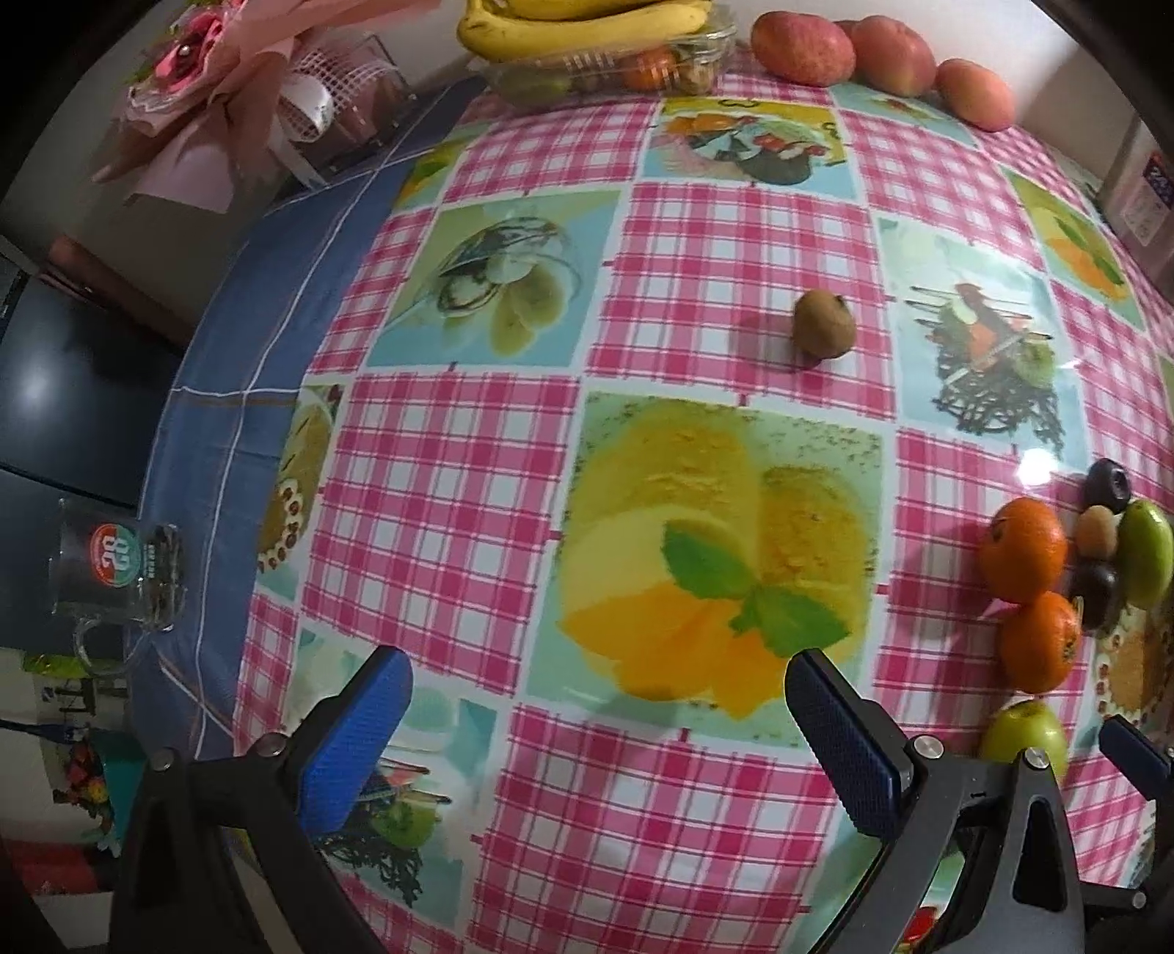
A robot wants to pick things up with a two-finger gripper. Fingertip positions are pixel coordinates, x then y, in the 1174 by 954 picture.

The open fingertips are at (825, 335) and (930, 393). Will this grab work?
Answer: No

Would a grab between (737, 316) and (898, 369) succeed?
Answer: Yes

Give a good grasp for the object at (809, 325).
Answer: [[764, 313], [875, 363]]

